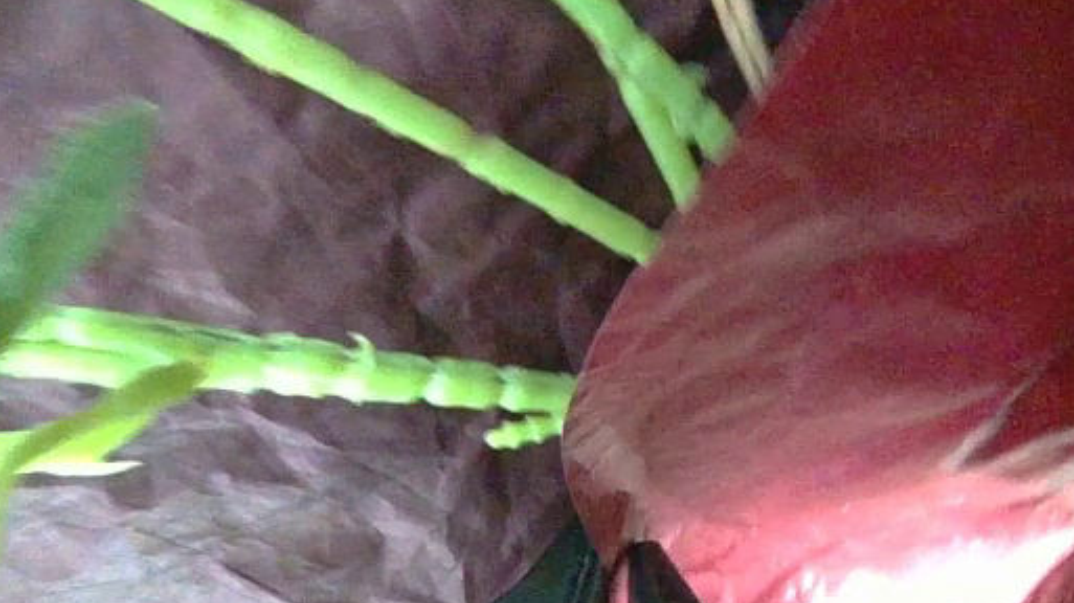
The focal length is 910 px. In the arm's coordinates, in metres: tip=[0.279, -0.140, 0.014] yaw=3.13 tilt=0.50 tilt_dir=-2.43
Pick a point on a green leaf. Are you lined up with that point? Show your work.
Green leaf: pixel (11, 277)
Where the gripper would land: (592, 528)
Gap right in the image: about -0.070 m
Gap up in the image: about 0.058 m
Image right, in the arm's axes = (cos(yaw), sin(yaw)) = (cos(3.13), sin(3.13)) = (-1.000, 0.012)
Image up, in the arm's axes = (-sin(yaw), cos(yaw)) = (-0.012, -1.000)
Move = gap right * image right + gap up * image up = -0.070 * (-1.000, 0.012) + 0.058 * (-0.012, -1.000) = (0.069, -0.059) m
Goal = tip + move = (0.279, -0.140) + (0.069, -0.059) = (0.348, -0.199) m
Distance to move = sqrt(0.069^2 + (-0.059)^2) = 0.091 m
Lined up (within 0.02 m)? 0.091 >= 0.02, so no
